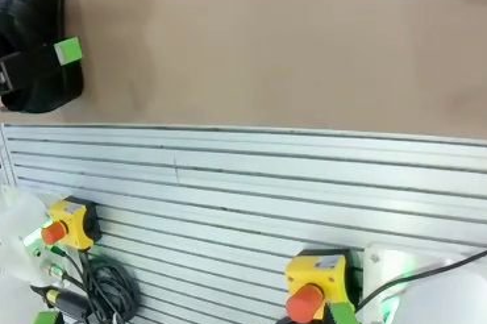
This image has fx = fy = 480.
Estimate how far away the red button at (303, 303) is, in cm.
58.5
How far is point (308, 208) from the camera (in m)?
0.607
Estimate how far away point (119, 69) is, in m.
0.526
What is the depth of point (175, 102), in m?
0.496
